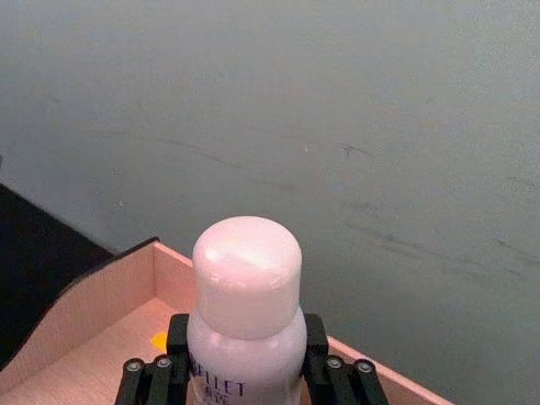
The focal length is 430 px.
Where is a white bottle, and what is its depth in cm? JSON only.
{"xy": [246, 328], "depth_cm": 12.9}
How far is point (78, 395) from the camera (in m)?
0.28
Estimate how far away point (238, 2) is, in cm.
32.4
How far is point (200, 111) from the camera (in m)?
0.39
